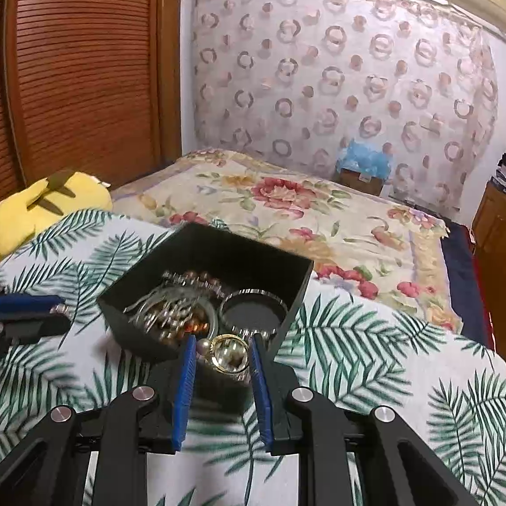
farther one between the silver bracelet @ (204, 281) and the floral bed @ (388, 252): the floral bed
